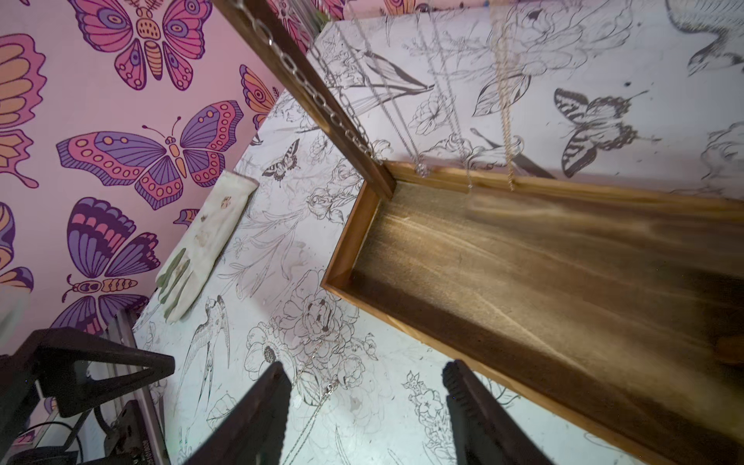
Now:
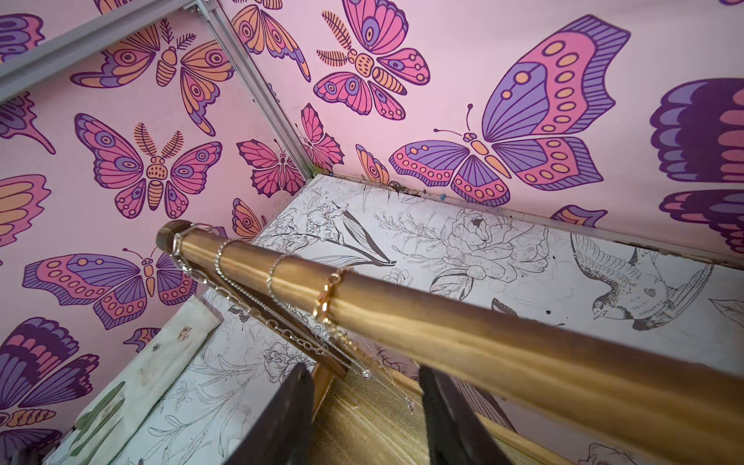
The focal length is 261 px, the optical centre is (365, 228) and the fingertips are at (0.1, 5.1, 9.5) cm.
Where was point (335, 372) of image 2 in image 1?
[383, 194]
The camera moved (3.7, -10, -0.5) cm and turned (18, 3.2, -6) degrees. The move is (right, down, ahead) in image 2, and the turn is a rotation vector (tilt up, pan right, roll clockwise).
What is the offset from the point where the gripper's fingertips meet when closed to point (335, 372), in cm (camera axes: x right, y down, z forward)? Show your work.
In image 1: (383, 194)
Lens distortion: small, but non-square pixels can throw off triangulation
Depth by eye ≈ 30.8 cm
Right of the camera ≈ -3.5 cm
Down from the camera ≈ 15.9 cm
Offset = (right, down, depth) − fingertips = (-3.5, 15.9, 30.8) − (0.1, 5.1, 9.5) = (-3.6, 10.8, 21.3) cm
Would the fingertips close on that exact spot? no
